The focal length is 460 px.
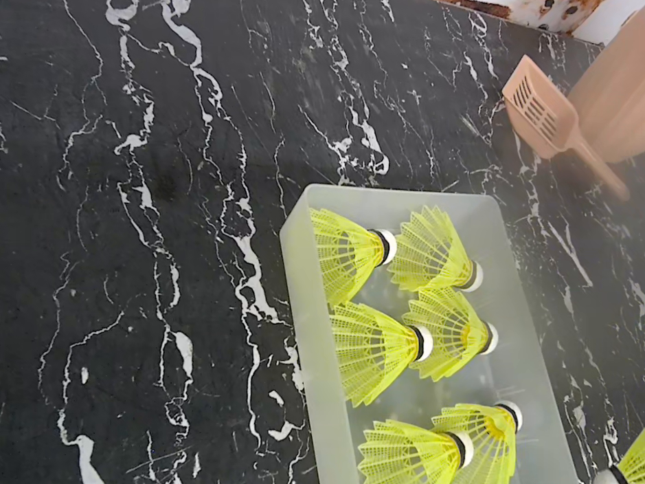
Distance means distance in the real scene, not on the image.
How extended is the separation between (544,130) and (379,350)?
38.7 centimetres

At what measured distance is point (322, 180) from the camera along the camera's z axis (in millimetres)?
383

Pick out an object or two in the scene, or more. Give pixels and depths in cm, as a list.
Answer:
- frosted storage box (330, 412): 26.8 cm
- tan slotted scoop (540, 109): 54.6 cm

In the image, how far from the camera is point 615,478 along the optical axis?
0.307 m

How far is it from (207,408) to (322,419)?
0.229 ft

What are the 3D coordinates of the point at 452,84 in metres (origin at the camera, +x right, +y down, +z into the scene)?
(0.140, -0.154, 0.500)

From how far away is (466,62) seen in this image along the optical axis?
0.526 meters

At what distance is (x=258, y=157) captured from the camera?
368 mm

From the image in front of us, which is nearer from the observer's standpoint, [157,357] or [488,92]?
[157,357]

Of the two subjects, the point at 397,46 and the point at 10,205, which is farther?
the point at 397,46

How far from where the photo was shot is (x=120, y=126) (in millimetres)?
336

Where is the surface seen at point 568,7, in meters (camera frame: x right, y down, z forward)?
(0.343, -0.301, 0.645)

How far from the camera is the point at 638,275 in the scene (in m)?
0.504

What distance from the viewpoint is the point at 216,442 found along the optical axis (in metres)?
0.274

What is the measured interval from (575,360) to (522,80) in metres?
0.304

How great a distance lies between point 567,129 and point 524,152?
0.070 metres

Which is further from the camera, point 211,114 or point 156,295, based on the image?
point 211,114

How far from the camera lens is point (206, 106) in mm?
369
